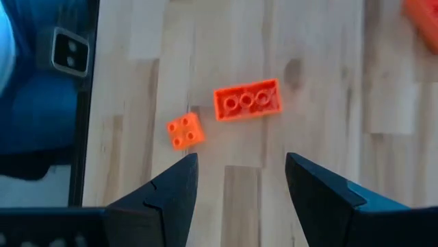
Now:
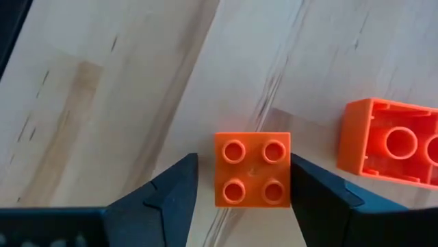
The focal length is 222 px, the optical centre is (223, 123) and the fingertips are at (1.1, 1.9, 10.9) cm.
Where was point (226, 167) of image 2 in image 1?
[172, 134]
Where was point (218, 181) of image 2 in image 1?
[171, 140]
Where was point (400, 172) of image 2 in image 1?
[233, 113]
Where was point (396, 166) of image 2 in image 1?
[233, 112]
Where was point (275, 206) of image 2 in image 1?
[193, 141]
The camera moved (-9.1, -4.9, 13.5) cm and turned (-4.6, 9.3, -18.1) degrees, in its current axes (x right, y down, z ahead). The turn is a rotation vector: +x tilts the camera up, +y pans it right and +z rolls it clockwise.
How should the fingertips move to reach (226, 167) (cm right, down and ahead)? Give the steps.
Match in image 1: (172, 134)
Lens distortion: small
Corrected for the turn = (172, 134) rotated by (4.6, -9.3, 18.1) degrees = (135, 93)
Disparity in x = 135 - 226 = -91 px
Pixels from centre = 135 - 223 = -88 px
Depth = (focal length * move right - pixels from centre * move ahead) / disparity = (222 * (-9.1) - (-88) * 13.5) / (-91) = (-2020.2 - (-1188)) / (-91) = -832.2 / (-91) = 9.1 cm
Right of the camera = (x - centre x) * depth / focal length = (226 - 223) * 9.1 / 222 = 0.1 cm
Down from the camera = (y - centre y) * depth / focal length = (167 - 123) * 9.1 / 222 = 1.8 cm
From the fingertips = (right, down, depth) - fingertips = (0.1, 1.8, 9.1) - (1.1, 1.9, 10.9) = (-1.0, -0.1, -1.8) cm
Between the fingers? yes
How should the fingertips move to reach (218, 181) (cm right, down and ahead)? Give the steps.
Match in image 1: (171, 140)
Lens distortion: small
Corrected for the turn = (171, 140) rotated by (4.6, -9.3, 18.1) degrees = (132, 99)
Disparity in x = 132 - 218 = -86 px
Pixels from centre = 132 - 223 = -91 px
Depth = (focal length * move right - pixels from centre * move ahead) / disparity = (222 * (-9.1) - (-91) * 13.5) / (-86) = (-2020.2 - (-1228.5)) / (-86) = -791.7 / (-86) = 9.2 cm
Right of the camera = (x - centre x) * depth / focal length = (218 - 223) * 9.2 / 222 = -0.2 cm
Down from the camera = (y - centre y) * depth / focal length = (181 - 123) * 9.2 / 222 = 2.4 cm
From the fingertips = (right, down, depth) - fingertips = (-0.2, 2.4, 9.2) - (1.1, 1.9, 10.9) = (-1.3, 0.5, -1.7) cm
Between the fingers? yes
